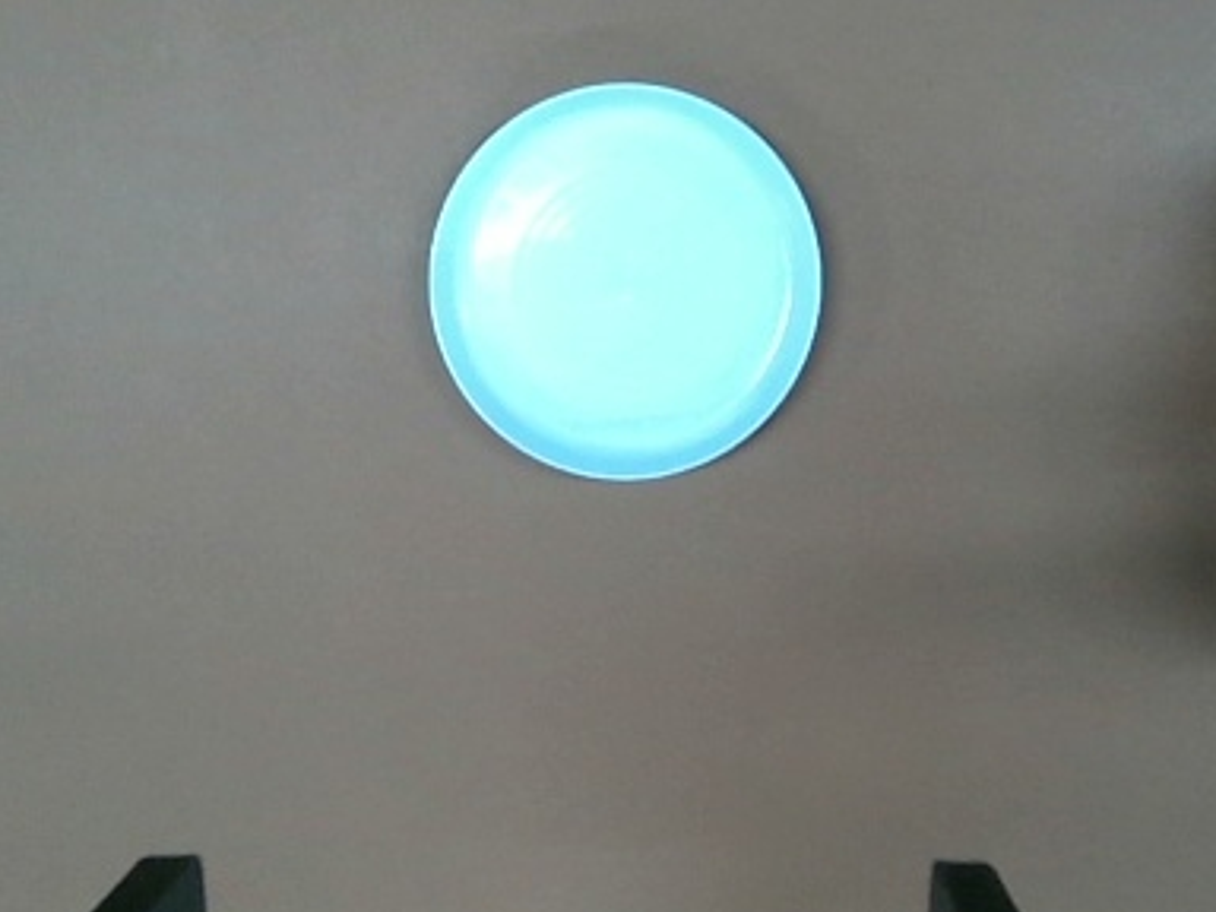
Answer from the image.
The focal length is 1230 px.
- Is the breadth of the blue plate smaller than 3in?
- no
